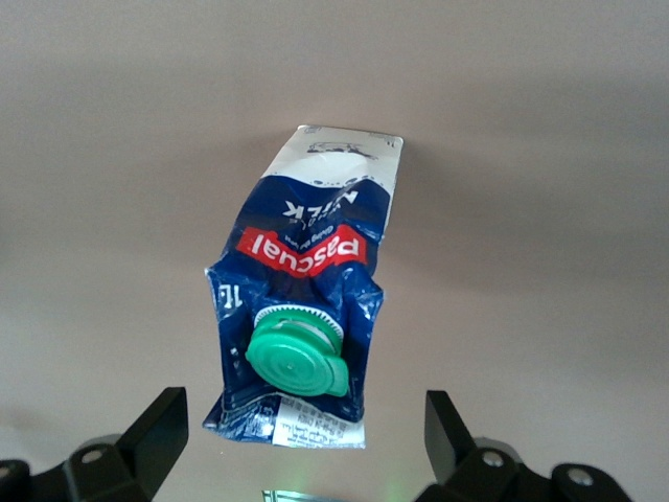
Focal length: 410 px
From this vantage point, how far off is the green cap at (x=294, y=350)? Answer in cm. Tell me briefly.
The green cap at (x=294, y=350) is at a depth of 12.8cm.

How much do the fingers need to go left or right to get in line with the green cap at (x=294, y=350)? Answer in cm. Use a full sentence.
Measured sideways from the fingers, the position of the green cap at (x=294, y=350) is 0.3cm to the left.

